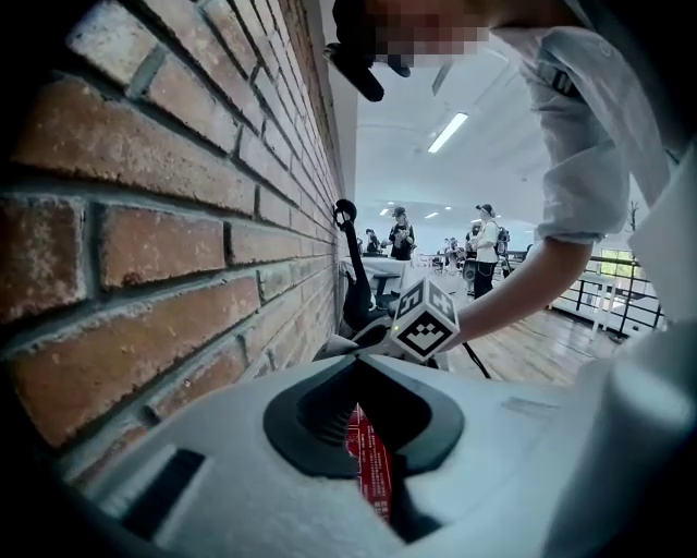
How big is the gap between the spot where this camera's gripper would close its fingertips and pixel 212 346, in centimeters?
13.6

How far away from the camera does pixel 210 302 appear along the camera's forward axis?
12.0cm

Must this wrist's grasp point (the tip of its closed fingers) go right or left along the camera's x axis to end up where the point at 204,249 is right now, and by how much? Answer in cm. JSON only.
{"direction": "left", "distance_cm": 13.5}

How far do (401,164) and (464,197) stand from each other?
6.147 ft

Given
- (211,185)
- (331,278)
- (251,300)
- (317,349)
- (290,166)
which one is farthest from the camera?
(331,278)

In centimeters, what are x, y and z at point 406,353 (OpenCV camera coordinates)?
(7.8, 11.0, 21.8)

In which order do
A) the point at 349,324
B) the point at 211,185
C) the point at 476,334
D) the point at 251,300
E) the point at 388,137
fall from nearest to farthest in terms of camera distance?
the point at 211,185, the point at 251,300, the point at 476,334, the point at 349,324, the point at 388,137

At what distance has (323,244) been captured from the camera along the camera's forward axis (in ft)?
2.312

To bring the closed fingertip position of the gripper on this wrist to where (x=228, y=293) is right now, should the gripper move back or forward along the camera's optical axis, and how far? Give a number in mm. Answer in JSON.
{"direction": "forward", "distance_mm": 35}

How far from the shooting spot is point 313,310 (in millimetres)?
512

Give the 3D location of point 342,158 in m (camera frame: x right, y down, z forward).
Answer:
(-0.064, -0.774, 0.933)

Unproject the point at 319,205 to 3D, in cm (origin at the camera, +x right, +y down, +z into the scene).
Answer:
(-12.6, -27.8, 59.7)

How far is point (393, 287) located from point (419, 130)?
2.767m

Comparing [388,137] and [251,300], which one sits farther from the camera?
[388,137]

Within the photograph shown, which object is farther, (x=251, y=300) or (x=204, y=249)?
(x=251, y=300)

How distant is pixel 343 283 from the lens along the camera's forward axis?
1526mm

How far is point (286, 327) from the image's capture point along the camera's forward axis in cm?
29.9

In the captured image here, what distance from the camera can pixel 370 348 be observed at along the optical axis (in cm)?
25.7

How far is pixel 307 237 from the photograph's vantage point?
45.2cm

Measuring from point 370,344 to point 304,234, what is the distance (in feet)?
1.024

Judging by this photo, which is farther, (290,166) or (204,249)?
(290,166)

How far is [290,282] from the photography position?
0.325 meters

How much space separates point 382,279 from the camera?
1.470 m

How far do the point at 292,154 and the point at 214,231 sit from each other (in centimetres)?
27.8

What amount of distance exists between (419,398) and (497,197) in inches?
212.71

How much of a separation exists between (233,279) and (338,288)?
1163mm

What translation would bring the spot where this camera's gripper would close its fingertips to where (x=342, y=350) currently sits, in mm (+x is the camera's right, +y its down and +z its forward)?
(-25, 77, 169)
